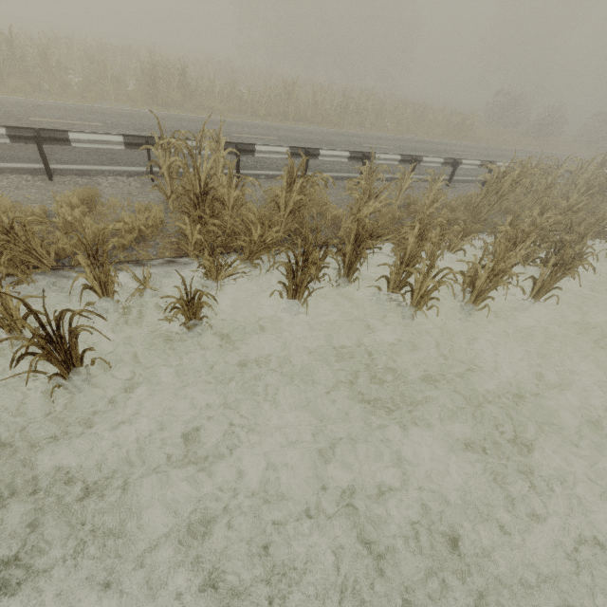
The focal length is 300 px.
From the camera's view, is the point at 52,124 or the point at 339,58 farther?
the point at 339,58

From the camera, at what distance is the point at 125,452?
134 inches

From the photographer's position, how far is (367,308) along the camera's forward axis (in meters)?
6.17

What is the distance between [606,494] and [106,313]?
7.42 m

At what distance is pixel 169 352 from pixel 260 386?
1.48 metres

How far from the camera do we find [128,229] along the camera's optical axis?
5258 mm

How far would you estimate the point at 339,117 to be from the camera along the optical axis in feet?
65.3

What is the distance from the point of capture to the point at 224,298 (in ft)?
18.5

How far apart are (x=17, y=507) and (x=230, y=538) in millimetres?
2047

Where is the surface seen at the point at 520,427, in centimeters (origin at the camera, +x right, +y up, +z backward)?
(324, -185, -453)

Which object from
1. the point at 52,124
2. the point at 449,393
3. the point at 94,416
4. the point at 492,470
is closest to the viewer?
the point at 94,416

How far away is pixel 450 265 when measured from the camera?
812 cm

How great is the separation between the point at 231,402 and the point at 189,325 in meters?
1.24

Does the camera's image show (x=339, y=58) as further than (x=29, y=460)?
Yes

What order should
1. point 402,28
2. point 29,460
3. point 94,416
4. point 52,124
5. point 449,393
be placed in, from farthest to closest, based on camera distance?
point 402,28
point 52,124
point 449,393
point 94,416
point 29,460

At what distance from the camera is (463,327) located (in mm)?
6195

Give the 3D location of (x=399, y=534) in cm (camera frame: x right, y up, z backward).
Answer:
(102, -246, -323)

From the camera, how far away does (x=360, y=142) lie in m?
13.9

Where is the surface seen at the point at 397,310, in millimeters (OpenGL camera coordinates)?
(1954, -147, -6285)

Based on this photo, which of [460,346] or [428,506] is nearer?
[428,506]

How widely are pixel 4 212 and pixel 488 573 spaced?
23.4 feet

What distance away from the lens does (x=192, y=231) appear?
4879 mm
